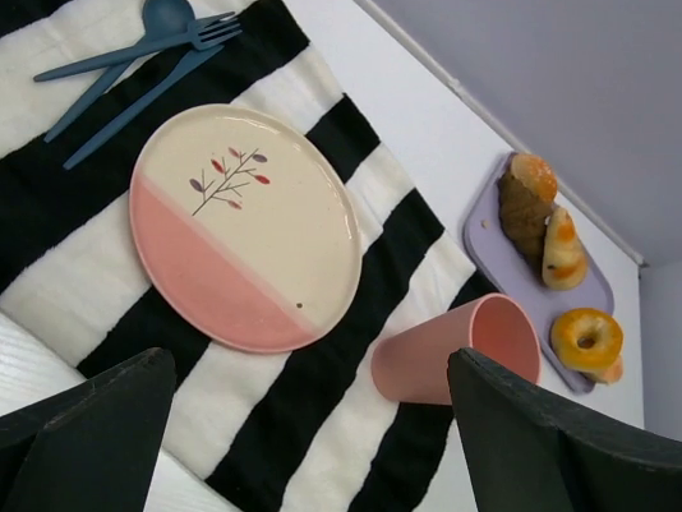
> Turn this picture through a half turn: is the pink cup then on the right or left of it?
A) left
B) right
A
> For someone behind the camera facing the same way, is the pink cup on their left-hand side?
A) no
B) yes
A
